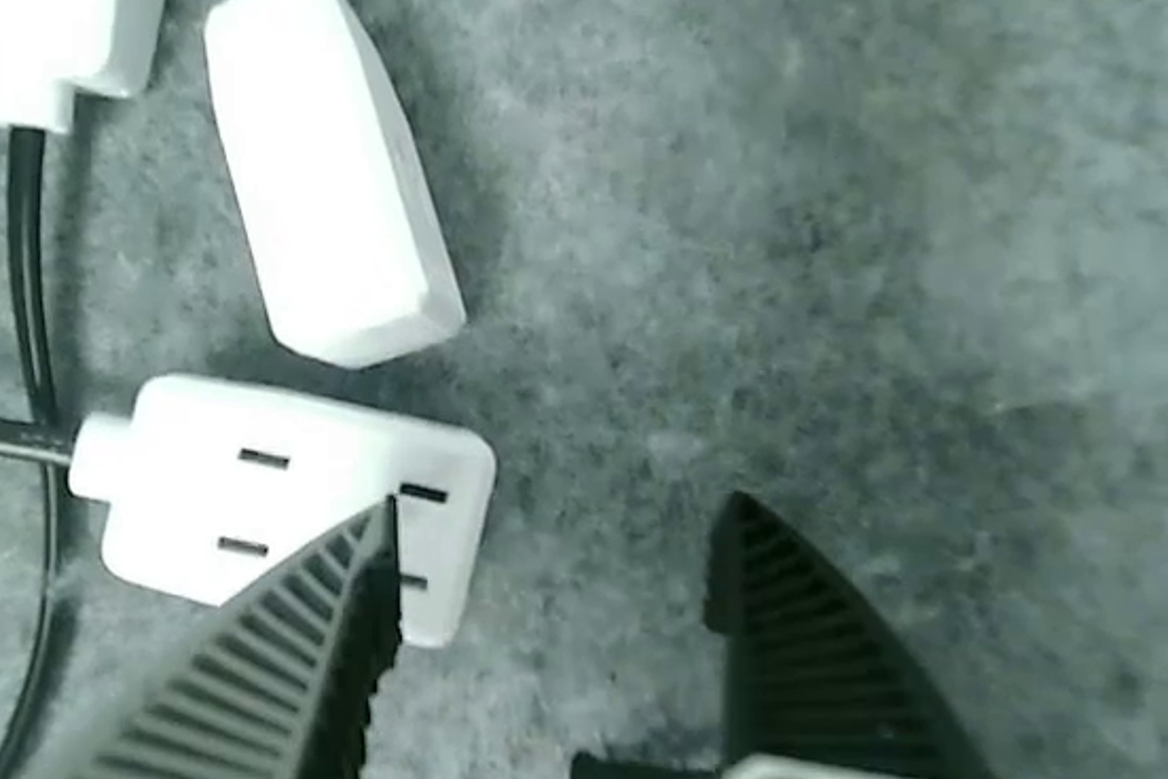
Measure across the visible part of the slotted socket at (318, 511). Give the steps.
Physical size ≈ 5.7 cm
Edges: (73, 463), (480, 543)
Size in pixels = √((480 - 73)² + (543 - 463)²) = 415 px
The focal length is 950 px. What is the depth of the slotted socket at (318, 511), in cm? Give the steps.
Depth = focal length × physical size / size in pixels = 950 × 5.7 / 415 = 13.0 cm
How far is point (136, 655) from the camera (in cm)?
15.2
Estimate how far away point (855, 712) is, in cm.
8.5
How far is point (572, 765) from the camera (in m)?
0.149
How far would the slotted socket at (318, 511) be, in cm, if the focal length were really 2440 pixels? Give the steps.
Depth = focal length × physical size / size in pixels = 2440 × 5.7 / 415 = 33.5 cm
